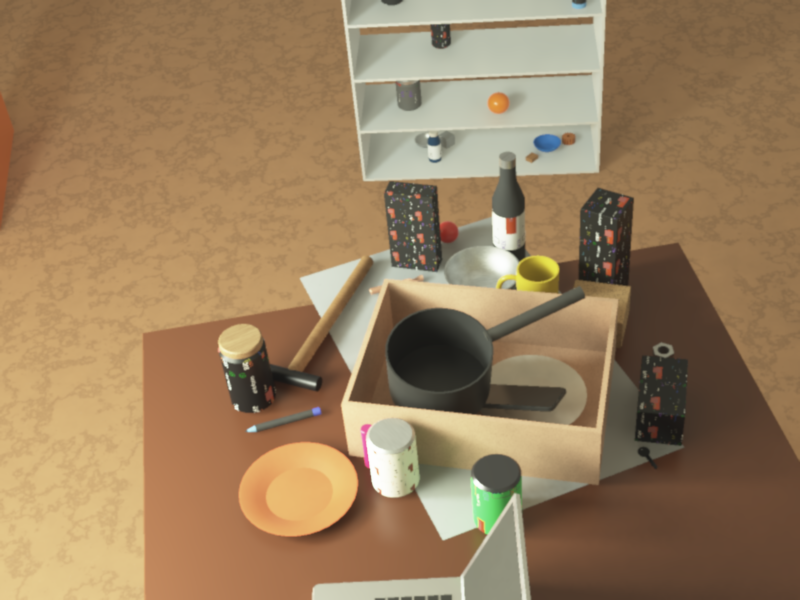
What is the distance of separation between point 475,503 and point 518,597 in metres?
0.28

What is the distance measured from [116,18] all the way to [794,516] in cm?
405.3

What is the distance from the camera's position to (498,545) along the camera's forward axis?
1620 mm

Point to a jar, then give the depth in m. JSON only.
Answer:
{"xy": [246, 368], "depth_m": 1.950}

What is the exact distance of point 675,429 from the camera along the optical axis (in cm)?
187.8

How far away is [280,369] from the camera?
6.767ft

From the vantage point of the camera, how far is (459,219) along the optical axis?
3878 mm

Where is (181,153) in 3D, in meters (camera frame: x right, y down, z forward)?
(-0.782, -0.524, 4.286)

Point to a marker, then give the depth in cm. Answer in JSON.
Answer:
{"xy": [285, 420], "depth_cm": 199.4}

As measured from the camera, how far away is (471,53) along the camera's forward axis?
387.9cm

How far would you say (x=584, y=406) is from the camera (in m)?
1.95

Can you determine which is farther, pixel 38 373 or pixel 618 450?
pixel 38 373

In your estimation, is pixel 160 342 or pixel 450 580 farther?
pixel 160 342

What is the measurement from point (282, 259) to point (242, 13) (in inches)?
65.55

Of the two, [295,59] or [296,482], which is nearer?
[296,482]

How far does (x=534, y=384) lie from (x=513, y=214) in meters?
0.34

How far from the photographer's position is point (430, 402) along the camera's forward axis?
185.0cm

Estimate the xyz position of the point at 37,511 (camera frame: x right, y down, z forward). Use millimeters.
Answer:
(-939, 548, 3104)

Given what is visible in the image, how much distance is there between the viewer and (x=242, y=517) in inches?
73.33
